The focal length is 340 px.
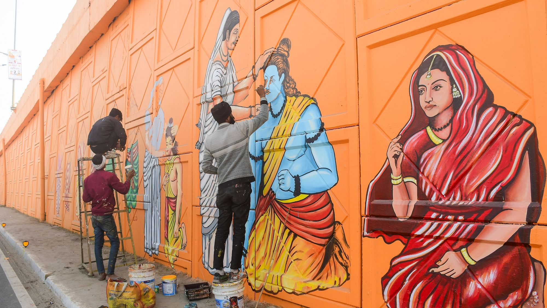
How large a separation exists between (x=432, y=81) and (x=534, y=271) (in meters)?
1.52

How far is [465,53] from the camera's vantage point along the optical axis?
2.59m

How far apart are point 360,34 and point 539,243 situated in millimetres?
2228

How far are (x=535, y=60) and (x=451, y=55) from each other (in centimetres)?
55

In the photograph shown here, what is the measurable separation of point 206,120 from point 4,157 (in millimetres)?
35789

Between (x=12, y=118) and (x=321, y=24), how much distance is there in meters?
29.2

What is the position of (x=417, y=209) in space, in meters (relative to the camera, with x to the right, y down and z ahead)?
(1.18, 0.46, 2.77)

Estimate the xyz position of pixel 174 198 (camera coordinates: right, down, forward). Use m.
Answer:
(-1.89, 0.85, 6.39)

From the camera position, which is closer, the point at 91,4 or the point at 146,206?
the point at 146,206

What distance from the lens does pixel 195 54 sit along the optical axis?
5.95 m

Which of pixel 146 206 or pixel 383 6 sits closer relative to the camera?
pixel 383 6

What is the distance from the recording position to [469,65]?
2.56m

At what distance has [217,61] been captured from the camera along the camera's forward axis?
17.8ft

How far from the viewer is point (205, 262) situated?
5398mm

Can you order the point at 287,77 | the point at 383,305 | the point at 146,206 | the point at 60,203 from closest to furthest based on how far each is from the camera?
the point at 383,305 → the point at 287,77 → the point at 146,206 → the point at 60,203

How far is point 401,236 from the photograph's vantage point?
9.39 ft

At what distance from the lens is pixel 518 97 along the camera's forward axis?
92.4 inches

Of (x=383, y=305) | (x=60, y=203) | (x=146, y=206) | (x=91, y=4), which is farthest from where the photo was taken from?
(x=60, y=203)

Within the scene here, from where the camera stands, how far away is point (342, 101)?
11.2 ft

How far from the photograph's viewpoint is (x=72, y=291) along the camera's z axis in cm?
499

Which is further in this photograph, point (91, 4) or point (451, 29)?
point (91, 4)

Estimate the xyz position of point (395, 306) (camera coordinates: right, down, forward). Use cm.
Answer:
(104, 130, 289)

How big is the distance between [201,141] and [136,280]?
2.29 metres
